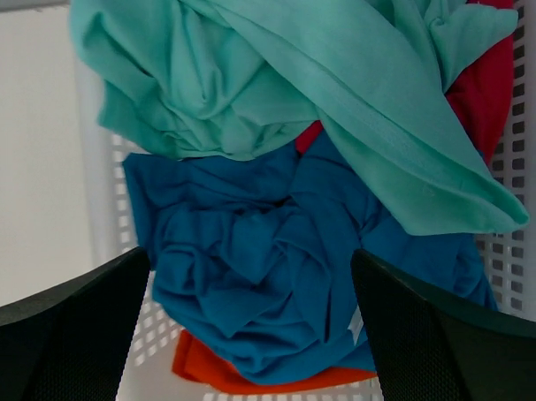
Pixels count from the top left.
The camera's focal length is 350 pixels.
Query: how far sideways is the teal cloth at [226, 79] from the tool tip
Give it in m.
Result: 0.015 m to the left
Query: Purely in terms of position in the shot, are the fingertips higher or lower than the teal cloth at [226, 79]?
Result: lower
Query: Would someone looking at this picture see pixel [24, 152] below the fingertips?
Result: no
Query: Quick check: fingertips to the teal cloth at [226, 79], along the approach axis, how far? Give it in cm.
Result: 12.2 cm
